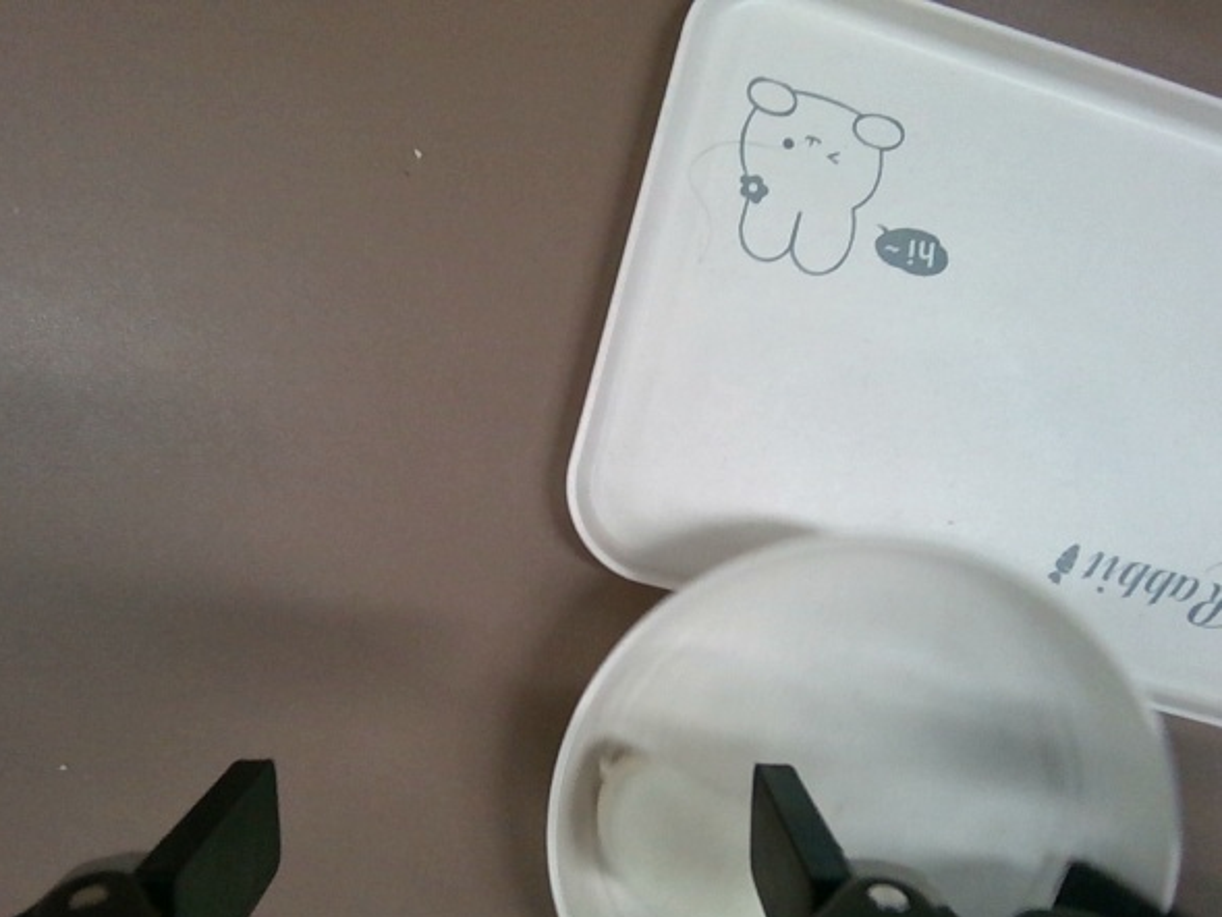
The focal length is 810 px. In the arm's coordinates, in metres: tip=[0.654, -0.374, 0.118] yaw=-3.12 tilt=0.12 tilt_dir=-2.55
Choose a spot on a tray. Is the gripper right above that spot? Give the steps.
Tray: at (1015, 314)
Going straight down, the gripper lands at: (500, 677)
Error right in the image ~ 0.193 m
Error up in the image ~ 0.128 m
Image right, in the arm's axes = (cos(yaw), sin(yaw)) = (cos(-3.12), sin(-3.12)) = (-1.000, -0.022)
Image up, in the arm's axes = (-sin(yaw), cos(yaw)) = (0.022, -1.000)
Move = error right * image right + error up * image up = 0.193 * (-1.000, -0.022) + 0.128 * (0.022, -1.000) = (-0.190, -0.132) m
Target = tip + move = (0.654, -0.374) + (-0.190, -0.132) = (0.464, -0.506) m
Length of the move = sqrt((-0.190)**2 + (-0.132)**2) = 0.231 m
Lined up (within 0.02 m)? 0.231 >= 0.02, so no
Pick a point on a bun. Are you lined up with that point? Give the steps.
Bun: at (652, 830)
Going straight down, the gripper lands at: (500, 677)
Error right in the image ~ 0.051 m
Error up in the image ~ -0.053 m
Image right, in the arm's axes = (cos(yaw), sin(yaw)) = (cos(-3.12), sin(-3.12)) = (-1.000, -0.022)
Image up, in the arm's axes = (-sin(yaw), cos(yaw)) = (0.022, -1.000)
Move = error right * image right + error up * image up = 0.051 * (-1.000, -0.022) + (-0.053) * (0.022, -1.000) = (-0.052, 0.052) m
Target = tip + move = (0.654, -0.374) + (-0.052, 0.052) = (0.602, -0.322) m
Length of the move = sqrt((-0.052)**2 + 0.052**2) = 0.074 m
Lined up (within 0.02 m)? 0.074 >= 0.02, so no
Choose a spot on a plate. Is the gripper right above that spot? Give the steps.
Plate: at (932, 685)
Going straight down, the gripper lands at: (500, 677)
Error right in the image ~ 0.157 m
Error up in the image ~ -0.008 m
Image right, in the arm's axes = (cos(yaw), sin(yaw)) = (cos(-3.12), sin(-3.12)) = (-1.000, -0.022)
Image up, in the arm's axes = (-sin(yaw), cos(yaw)) = (0.022, -1.000)
Move = error right * image right + error up * image up = 0.157 * (-1.000, -0.022) + (-0.008) * (0.022, -1.000) = (-0.157, 0.005) m
Target = tip + move = (0.654, -0.374) + (-0.157, 0.005) = (0.497, -0.369) m
Length of the move = sqrt((-0.157)**2 + 0.005**2) = 0.157 m
Lined up (within 0.02 m)? 0.157 >= 0.02, so no
